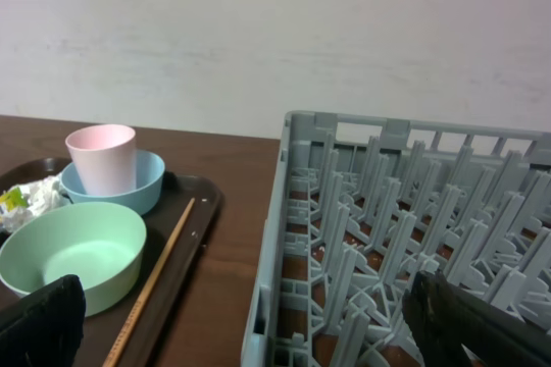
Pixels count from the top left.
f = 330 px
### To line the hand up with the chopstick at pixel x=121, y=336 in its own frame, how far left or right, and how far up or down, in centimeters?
left: 9.2 centimeters and down: 14.4 centimeters

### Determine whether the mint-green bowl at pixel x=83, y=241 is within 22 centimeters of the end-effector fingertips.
no

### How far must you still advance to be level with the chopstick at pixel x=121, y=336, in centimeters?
11.0 centimeters

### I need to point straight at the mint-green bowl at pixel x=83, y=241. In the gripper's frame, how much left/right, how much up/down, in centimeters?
left: 16.1 centimeters and down: 12.4 centimeters

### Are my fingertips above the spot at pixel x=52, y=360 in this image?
yes

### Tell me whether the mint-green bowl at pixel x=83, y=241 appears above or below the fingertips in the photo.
above

